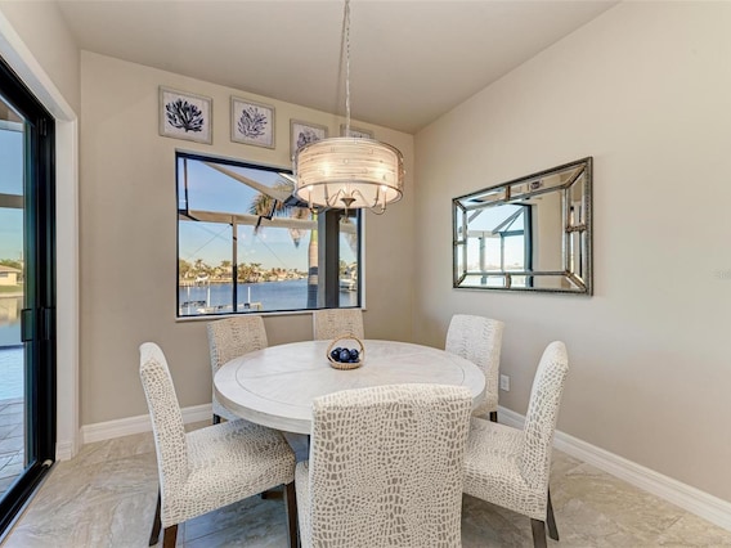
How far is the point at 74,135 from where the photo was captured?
2234 millimetres

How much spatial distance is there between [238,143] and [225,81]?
1.57 feet

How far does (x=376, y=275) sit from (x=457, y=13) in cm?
229

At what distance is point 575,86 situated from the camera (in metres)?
2.43

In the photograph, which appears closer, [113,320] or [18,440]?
[18,440]

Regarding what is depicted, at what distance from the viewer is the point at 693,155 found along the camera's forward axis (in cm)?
191

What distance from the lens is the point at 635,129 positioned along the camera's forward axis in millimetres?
2132

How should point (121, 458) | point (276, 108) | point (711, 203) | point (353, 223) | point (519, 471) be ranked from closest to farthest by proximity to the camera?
point (519, 471) → point (711, 203) → point (121, 458) → point (276, 108) → point (353, 223)

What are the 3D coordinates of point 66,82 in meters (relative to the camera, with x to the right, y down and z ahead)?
(-1.87, -1.19, 2.13)

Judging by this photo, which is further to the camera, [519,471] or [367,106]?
[367,106]

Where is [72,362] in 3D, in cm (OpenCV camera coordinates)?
(-188, 57, 219)

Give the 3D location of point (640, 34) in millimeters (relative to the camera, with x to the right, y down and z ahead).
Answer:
(1556, -1366, 2103)

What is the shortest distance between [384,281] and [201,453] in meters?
2.60

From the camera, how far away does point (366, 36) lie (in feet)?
7.77

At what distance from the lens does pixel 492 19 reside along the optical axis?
2266 millimetres

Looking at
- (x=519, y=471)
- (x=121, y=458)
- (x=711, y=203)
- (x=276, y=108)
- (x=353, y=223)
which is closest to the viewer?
(x=519, y=471)

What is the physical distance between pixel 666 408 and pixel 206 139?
355 centimetres

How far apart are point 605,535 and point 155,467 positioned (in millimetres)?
2439

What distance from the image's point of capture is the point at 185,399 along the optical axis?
2.79 m

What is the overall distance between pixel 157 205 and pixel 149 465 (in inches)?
71.5

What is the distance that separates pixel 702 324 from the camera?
188 centimetres

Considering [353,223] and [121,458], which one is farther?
[353,223]

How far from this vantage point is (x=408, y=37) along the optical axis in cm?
240
